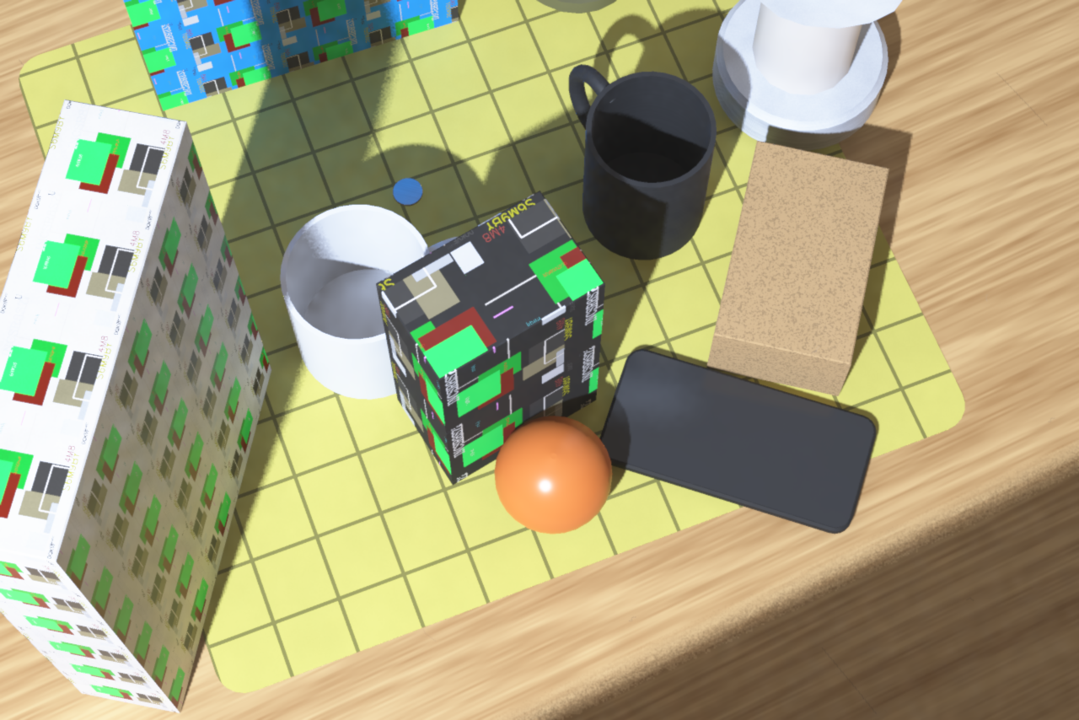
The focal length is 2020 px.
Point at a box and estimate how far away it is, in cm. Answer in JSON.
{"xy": [121, 405], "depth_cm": 89.4}
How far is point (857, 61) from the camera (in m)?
1.241
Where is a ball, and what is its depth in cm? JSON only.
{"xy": [553, 475], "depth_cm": 111.2}
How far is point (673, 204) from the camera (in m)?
1.164
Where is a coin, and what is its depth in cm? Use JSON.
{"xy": [407, 191], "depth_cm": 124.5}
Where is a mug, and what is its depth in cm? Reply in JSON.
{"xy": [646, 148], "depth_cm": 124.8}
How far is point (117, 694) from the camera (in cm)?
111.2
